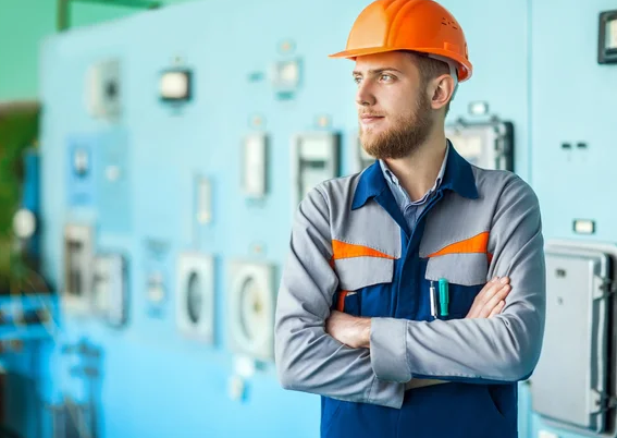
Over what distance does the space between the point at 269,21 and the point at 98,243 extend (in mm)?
2153

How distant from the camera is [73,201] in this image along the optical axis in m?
5.80

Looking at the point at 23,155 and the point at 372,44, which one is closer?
the point at 372,44

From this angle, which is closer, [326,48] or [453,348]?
[453,348]

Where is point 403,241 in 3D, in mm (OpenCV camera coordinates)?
(217, 51, 2039)

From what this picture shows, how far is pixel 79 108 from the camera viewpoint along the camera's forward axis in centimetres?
575

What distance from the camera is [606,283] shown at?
2662mm

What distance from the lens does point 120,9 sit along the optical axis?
243 inches

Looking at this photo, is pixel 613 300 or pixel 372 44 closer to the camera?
pixel 372 44

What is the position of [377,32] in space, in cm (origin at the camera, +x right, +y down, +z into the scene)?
(16, -43, 206)

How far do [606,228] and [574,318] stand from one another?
29cm

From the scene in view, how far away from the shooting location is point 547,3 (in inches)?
110

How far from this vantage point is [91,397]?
5.60 meters

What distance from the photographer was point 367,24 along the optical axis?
211 centimetres

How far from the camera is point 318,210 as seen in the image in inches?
83.7

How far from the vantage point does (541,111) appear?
285 centimetres

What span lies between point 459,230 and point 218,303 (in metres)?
2.51

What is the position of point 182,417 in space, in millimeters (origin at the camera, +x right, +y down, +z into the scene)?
(-668, 1051, 4706)

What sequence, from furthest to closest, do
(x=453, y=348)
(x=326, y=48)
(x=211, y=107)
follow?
(x=211, y=107) → (x=326, y=48) → (x=453, y=348)

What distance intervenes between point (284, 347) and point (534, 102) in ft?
4.33

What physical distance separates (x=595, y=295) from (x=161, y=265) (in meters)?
2.74

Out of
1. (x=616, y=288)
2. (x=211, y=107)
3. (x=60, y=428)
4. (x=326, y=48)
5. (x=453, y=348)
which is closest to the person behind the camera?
(x=453, y=348)

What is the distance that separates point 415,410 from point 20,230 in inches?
191
